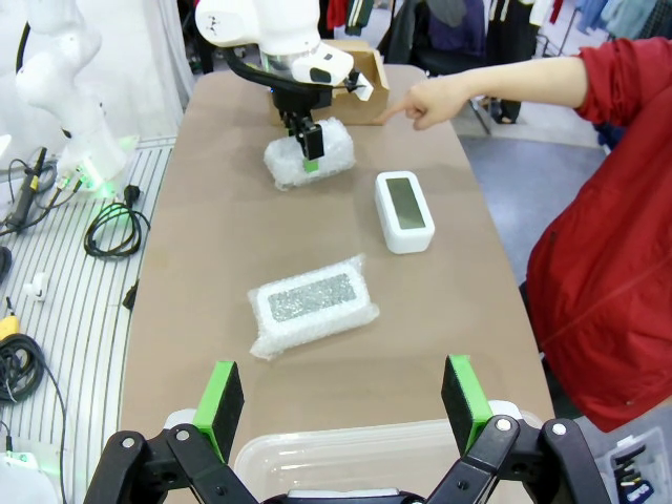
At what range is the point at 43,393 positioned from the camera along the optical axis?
550 millimetres

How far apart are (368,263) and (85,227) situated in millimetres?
675

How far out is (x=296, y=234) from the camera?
608mm

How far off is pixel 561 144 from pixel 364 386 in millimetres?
2584

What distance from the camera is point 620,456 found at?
108.3 cm

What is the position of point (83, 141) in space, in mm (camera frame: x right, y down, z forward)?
(-593, -281, 728)

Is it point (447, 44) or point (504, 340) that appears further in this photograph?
point (447, 44)

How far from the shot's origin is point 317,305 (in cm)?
47.7

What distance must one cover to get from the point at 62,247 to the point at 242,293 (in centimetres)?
54.8

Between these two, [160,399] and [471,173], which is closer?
[160,399]

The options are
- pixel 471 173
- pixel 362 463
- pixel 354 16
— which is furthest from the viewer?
pixel 354 16

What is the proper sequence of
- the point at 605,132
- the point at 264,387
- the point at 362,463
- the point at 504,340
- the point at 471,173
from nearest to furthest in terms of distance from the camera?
the point at 362,463
the point at 264,387
the point at 504,340
the point at 471,173
the point at 605,132

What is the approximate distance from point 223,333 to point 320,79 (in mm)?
375

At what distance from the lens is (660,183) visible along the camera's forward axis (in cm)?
39.0

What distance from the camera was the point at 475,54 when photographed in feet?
6.866

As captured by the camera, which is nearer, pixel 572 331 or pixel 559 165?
pixel 572 331

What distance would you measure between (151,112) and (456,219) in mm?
1848

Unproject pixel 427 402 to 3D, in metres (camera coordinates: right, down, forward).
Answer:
(0.118, 0.183, 0.465)

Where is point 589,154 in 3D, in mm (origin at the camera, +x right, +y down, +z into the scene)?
(1824, -767, 2272)

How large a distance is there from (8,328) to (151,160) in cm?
55.3

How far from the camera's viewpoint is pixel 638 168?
17.43 inches

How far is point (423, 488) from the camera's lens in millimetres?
402

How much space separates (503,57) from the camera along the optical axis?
6.602ft
